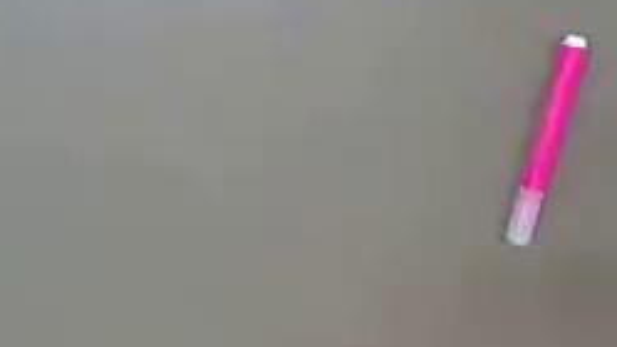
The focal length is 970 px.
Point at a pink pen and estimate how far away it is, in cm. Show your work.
Location: (573, 48)
Edge pixels: (518, 243), (578, 36)
Size in the image = √((578 − 518)² + (243 − 36)²) = 216 px
True size ≈ 13.3 cm
Depth = focal length × true size ÷ size in the image = 970 × 13.3 ÷ 216 = 59.7 cm
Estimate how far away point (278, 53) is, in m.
0.599
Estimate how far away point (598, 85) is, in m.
0.595
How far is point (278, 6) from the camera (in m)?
0.595
